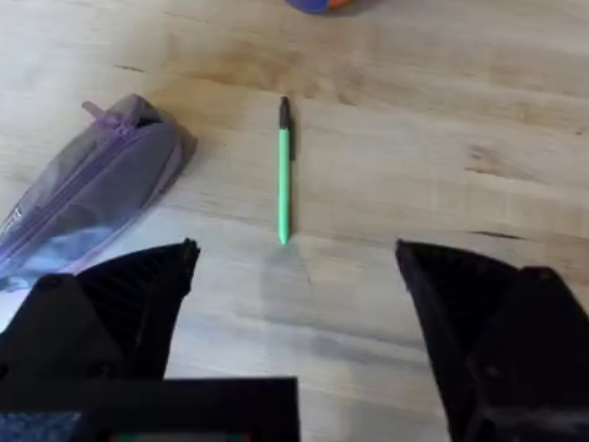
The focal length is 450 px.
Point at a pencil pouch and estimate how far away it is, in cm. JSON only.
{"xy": [117, 166], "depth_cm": 37.0}
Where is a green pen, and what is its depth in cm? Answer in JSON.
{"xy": [285, 118], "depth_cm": 44.8}
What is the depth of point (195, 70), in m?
0.462
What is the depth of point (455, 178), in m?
0.444
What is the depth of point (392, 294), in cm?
43.7
